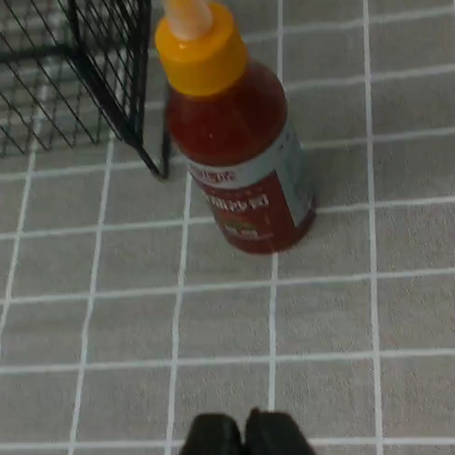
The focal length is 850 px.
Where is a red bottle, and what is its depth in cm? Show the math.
Pixel: (240, 148)
Edges: (170, 137), (278, 78)
Apparent size = √((278 − 170)² + (137 − 78)²) = 123 px
True size ≈ 5.0 cm
Distance from the camera = focal length × true size ÷ apparent size = 850 × 5.0 ÷ 123 = 34.6 cm
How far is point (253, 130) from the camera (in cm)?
33.7
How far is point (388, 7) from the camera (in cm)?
47.0
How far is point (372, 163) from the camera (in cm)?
43.2
